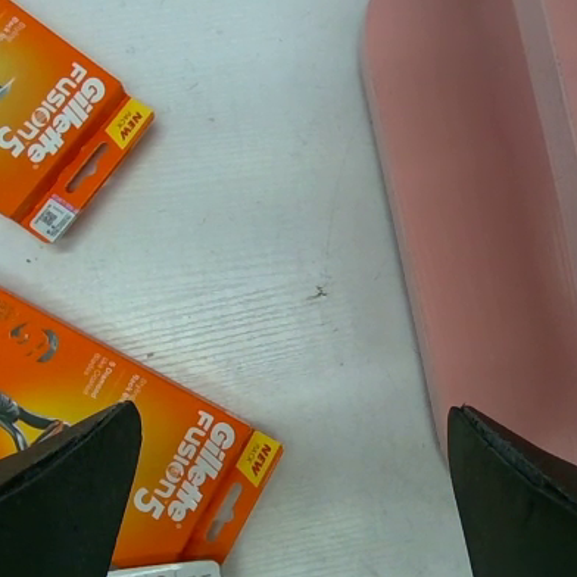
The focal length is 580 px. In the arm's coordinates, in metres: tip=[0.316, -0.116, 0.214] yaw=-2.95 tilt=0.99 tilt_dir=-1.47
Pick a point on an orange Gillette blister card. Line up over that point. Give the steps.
Orange Gillette blister card: pixel (2, 105)
Spot straight below the gripper: (266, 410)
Error right in the picture ≈ -0.149 m
Error up in the picture ≈ 0.165 m
Picture right, in the arm's axes = (cos(yaw), sin(yaw)) = (cos(-2.95), sin(-2.95)) = (-0.982, -0.190)
Picture up, in the arm's axes = (-sin(yaw), cos(yaw)) = (0.190, -0.982)
Move = error right × picture right + error up × picture up = -0.149 × (-0.982, -0.190) + 0.165 × (0.190, -0.982) = (0.178, -0.134) m
Goal = tip + move = (0.316, -0.116) + (0.178, -0.134) = (0.494, -0.250) m
Length of the move = √(0.178² + (-0.134)²) = 0.223 m
Lined up already (within 0.02 m)? 0.223 ≥ 0.02, so no
